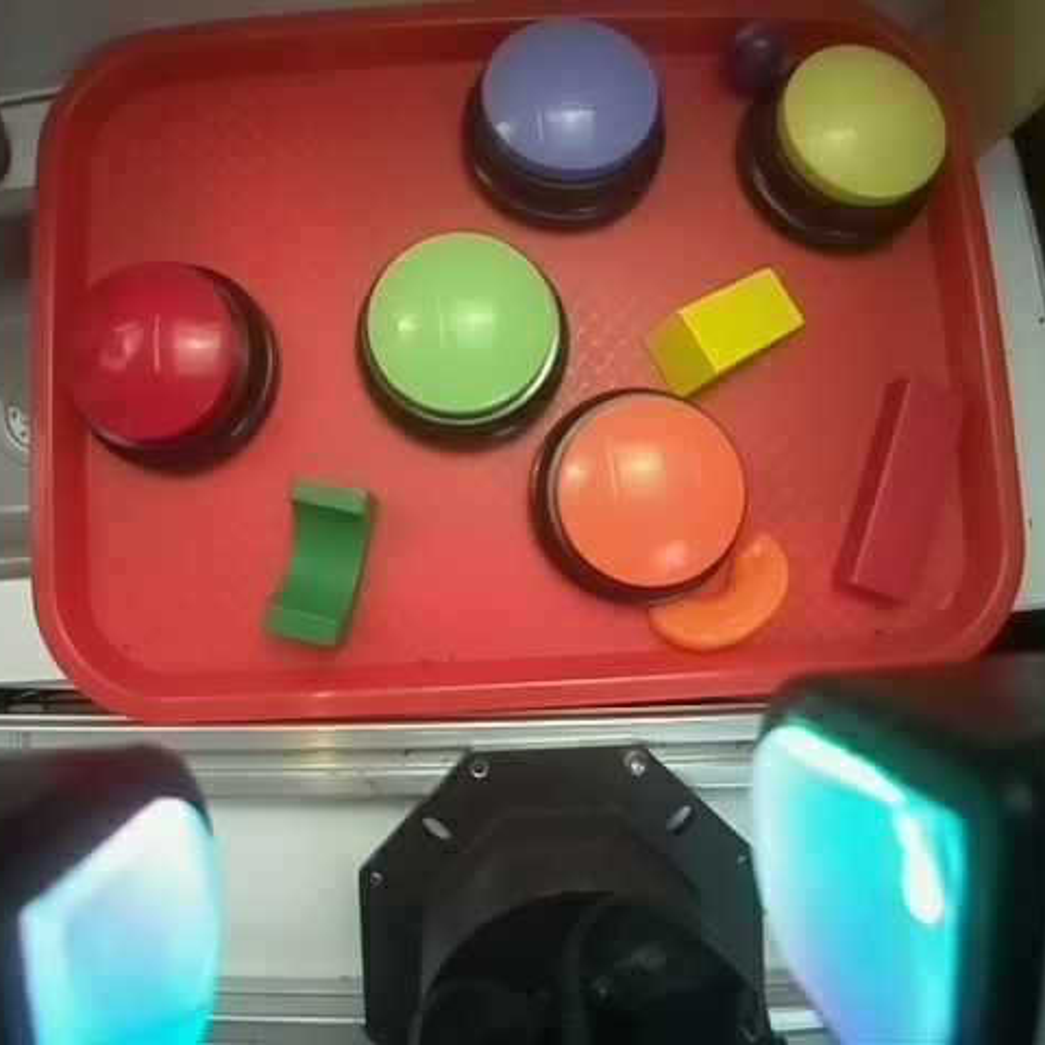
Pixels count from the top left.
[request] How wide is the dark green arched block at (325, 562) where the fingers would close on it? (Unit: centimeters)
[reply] 3.0 centimeters
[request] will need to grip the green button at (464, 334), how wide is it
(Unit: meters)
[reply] 0.077 meters
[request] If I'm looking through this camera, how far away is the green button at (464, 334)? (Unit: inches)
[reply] 10.7 inches
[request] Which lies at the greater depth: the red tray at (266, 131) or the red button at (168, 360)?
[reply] The red tray
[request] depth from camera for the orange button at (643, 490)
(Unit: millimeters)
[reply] 266 millimeters
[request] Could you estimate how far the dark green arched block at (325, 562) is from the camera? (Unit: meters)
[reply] 0.278 meters
